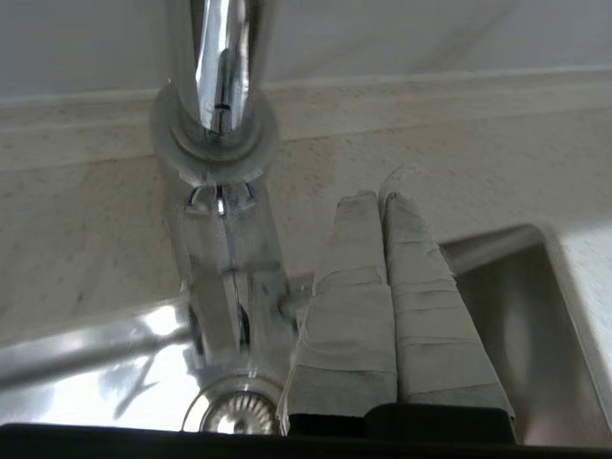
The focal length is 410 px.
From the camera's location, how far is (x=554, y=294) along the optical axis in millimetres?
340

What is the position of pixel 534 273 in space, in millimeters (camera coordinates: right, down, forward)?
(205, 39, 352)

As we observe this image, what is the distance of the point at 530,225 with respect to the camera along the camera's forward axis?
344mm

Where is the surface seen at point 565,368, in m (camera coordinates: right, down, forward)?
(0.225, 0.120, 0.335)

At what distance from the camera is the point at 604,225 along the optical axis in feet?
1.169

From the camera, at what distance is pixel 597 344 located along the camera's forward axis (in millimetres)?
324

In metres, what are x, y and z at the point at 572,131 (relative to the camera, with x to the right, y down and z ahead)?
(0.260, -0.096, 0.379)

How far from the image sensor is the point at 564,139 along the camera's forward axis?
37.5cm

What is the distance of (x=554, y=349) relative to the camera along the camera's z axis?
0.343m

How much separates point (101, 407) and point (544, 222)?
44.7 cm

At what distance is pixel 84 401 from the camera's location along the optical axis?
40.3 centimetres

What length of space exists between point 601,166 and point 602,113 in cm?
6.2

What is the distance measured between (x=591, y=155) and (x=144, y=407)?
1.655 feet

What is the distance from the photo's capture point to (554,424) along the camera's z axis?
350 mm

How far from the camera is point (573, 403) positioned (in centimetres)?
33.1
